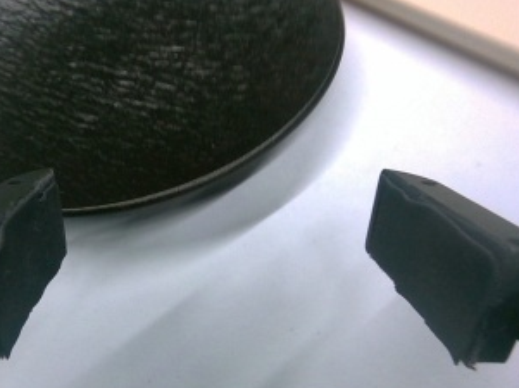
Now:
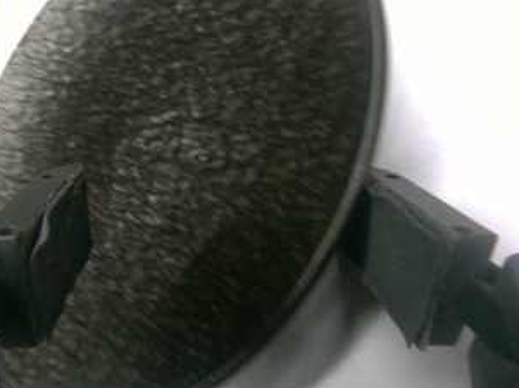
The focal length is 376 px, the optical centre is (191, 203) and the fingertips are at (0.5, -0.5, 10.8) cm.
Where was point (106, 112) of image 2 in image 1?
[111, 34]
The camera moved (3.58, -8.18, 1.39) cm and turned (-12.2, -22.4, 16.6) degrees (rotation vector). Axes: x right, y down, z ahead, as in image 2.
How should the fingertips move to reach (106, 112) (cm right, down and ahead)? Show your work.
Match in image 1: (111, 34)
Lens distortion: small
With the camera's turn undone = (111, 34) rotated by (12.2, 22.4, -16.6) degrees = (196, -53)
Shift in y = -53 - 112 = -165 px
Pixels from centre = -53 - 203 = -256 px
Depth = (focal length × move down - pixels from centre × move ahead) / shift = (376 × (-8.18) - (-256) × 1.39) / (-165) = (-3075.68 - (-355.84)) / (-165) = -2719.84 / (-165) = 16.5 cm
Right of the camera = (x - centre x) × depth / focal length = (106 - 191) × 16.5 / 376 = -3.7 cm
Down from the camera = (y - centre y) × depth / focal length = (112 - 203) × 16.5 / 376 = -4.0 cm
From the fingertips = (right, down, depth) - fingertips = (-3.7, -4.0, 16.5) - (0.5, -0.5, 10.8) = (-4.2, -3.5, 5.7) cm
Between the fingers? no
